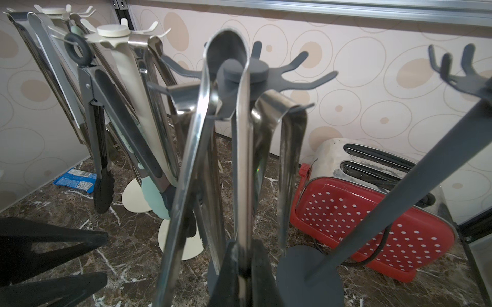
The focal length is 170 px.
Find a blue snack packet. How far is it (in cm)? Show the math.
Location: (79, 179)
Endpoints: (73, 188), (77, 169)
Apparent size = sqrt((77 - 73)^2 + (188 - 169)^2) = 19 px
Real size: about 5.9 cm
Depth = focal length * real size / apparent size = 170 * 5.9 / 19 = 52.8 cm
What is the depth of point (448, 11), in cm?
29.0
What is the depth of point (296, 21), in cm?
41.3
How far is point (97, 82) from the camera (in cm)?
15.8
